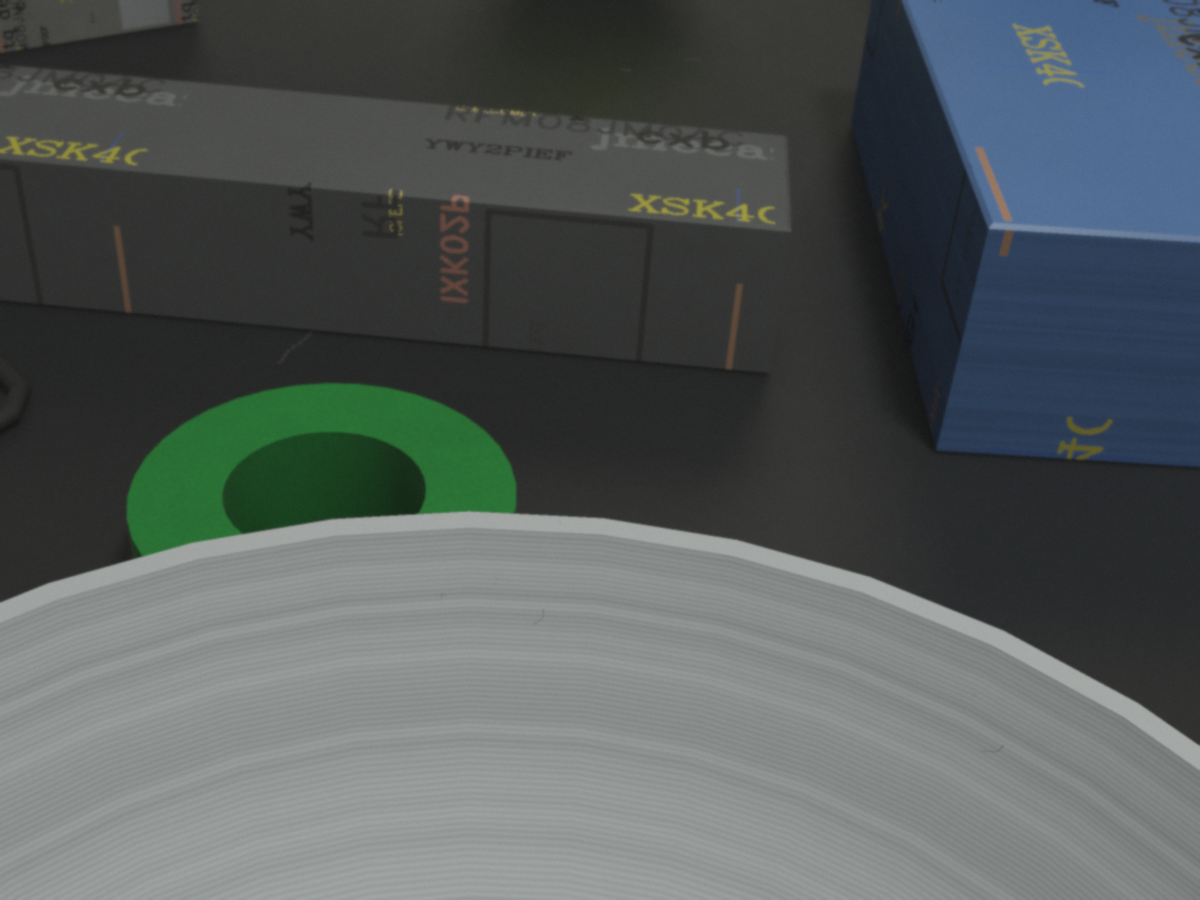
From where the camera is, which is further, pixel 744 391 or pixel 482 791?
pixel 744 391

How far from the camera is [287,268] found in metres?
0.309

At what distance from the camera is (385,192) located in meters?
0.297

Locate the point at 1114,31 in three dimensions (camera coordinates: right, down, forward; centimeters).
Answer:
(11.6, -9.4, 34.7)

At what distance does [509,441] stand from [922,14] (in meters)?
0.144

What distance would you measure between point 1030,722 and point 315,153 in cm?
19.4

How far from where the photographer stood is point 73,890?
0.171m

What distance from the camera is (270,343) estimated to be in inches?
12.33

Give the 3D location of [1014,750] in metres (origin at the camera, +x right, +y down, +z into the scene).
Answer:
(0.046, 0.034, 0.172)

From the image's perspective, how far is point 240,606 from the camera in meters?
0.179

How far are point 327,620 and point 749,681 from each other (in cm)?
5.1

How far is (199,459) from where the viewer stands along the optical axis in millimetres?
250

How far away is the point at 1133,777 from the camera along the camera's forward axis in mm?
164

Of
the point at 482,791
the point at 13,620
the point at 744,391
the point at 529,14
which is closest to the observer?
the point at 13,620

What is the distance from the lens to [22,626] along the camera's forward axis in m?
0.168

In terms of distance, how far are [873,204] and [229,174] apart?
0.523ft

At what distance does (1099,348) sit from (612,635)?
0.448 feet

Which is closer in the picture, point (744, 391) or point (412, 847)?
point (412, 847)

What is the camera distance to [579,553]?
0.185 meters

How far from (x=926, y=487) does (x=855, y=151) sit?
0.144m

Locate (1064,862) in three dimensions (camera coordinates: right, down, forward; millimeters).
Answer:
(51, 45, 169)

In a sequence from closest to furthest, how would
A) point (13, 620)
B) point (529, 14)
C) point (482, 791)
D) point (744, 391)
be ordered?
point (13, 620) → point (482, 791) → point (744, 391) → point (529, 14)
